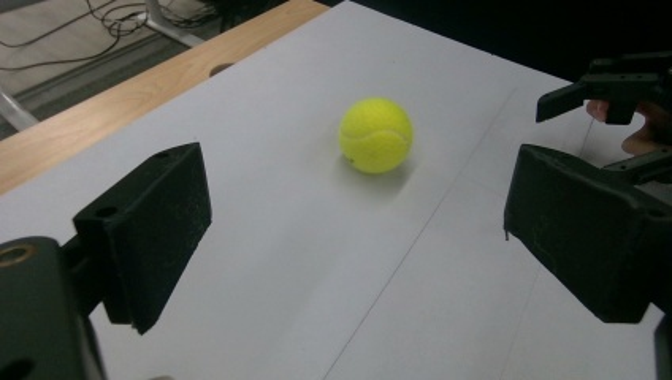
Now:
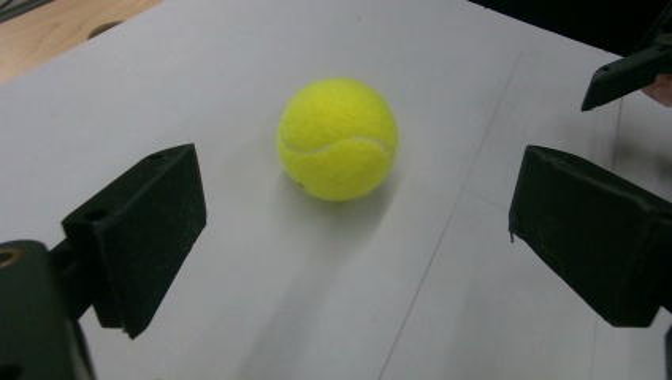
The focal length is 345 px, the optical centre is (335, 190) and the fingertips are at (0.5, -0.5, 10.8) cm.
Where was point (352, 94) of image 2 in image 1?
[385, 105]
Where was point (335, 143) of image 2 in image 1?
[374, 133]
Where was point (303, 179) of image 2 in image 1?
[353, 156]
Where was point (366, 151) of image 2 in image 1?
[392, 138]
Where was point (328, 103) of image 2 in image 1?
[371, 110]
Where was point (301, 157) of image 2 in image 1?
[353, 141]
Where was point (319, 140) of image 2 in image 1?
[364, 131]
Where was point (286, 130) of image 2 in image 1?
[344, 126]
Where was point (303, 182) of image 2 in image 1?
[353, 158]
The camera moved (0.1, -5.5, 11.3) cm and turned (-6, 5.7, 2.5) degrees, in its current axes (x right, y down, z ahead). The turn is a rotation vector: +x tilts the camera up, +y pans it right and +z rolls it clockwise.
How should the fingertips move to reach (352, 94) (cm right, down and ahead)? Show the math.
In image 1: (385, 105)
Lens distortion: small
Without the rotation = (385, 105) rotated by (6, -5.7, -2.5) degrees = (347, 65)
Shift in y = 65 − 94 = -29 px
Pixels from centre = 65 − 190 = -125 px
Depth = (focal length × move down − pixels from centre × move ahead) / shift = (345 × (-5.5) − (-125) × 11.3) / (-29) = (-1897.5 − (-1412.5)) / (-29) = -485 / (-29) = 16.7 cm
Right of the camera = (x − centre x) × depth / focal length = (352 − 335) × 16.7 / 345 = 0.8 cm
Down from the camera = (y − centre y) × depth / focal length = (94 − 190) × 16.7 / 345 = -4.6 cm
From the fingertips = (right, down, depth) − fingertips = (0.8, -4.6, 16.7) − (0.5, -0.5, 10.8) = (0.3, -4.1, 5.9) cm
Would the fingertips close on that exact spot? no
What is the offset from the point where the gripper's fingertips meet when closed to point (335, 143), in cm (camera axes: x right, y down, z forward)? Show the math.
In image 1: (374, 133)
Lens distortion: small
Without the rotation = (374, 133) rotated by (6, -5.7, -2.5) degrees = (337, 95)
Shift in y = 95 − 143 = -48 px
Pixels from centre = 95 − 190 = -95 px
Depth = (focal length × move down − pixels from centre × move ahead) / shift = (345 × (-5.5) − (-95) × 11.3) / (-48) = (-1897.5 − (-1073.5)) / (-48) = -824 / (-48) = 17.2 cm
Right of the camera = (x − centre x) × depth / focal length = (335 − 335) × 17.2 / 345 = 0.0 cm
Down from the camera = (y − centre y) × depth / focal length = (143 − 190) × 17.2 / 345 = -2.3 cm
From the fingertips = (right, down, depth) − fingertips = (0.0, -2.3, 17.2) − (0.5, -0.5, 10.8) = (-0.5, -1.8, 6.4) cm
Would the fingertips close on that exact spot? no
